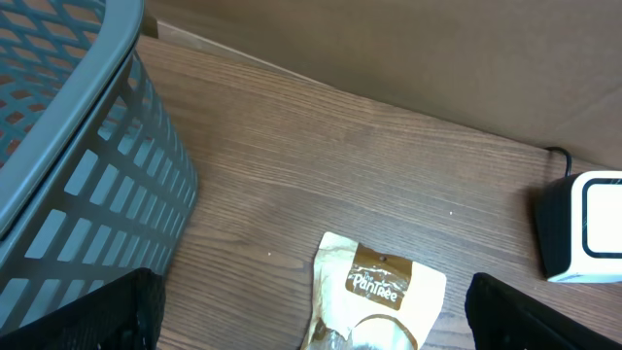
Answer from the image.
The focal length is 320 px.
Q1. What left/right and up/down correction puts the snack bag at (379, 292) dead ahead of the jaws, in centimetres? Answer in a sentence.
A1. 7.7 centimeters to the right and 20.3 centimeters down should do it.

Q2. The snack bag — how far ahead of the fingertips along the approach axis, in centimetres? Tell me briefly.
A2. 19.2 centimeters from the fingertips.

